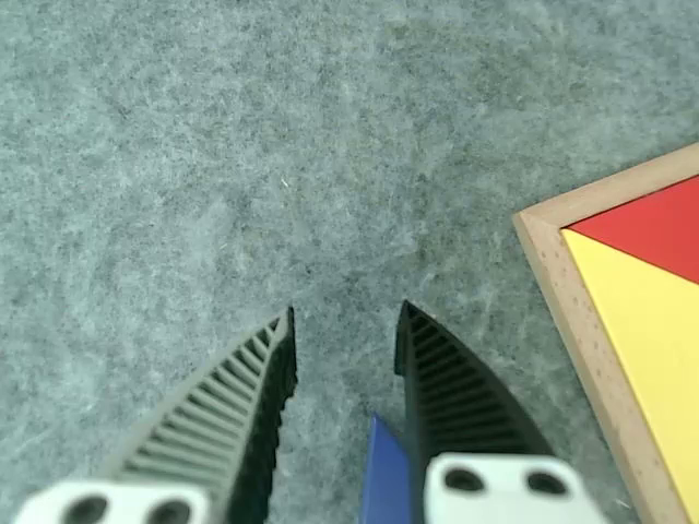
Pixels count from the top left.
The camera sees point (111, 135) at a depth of 17.3 cm.
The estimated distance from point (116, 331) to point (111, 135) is 6.8 cm.
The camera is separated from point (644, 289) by 15.6 cm.
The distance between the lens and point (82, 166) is 17.1 cm.
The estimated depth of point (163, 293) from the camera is 16.4 cm.
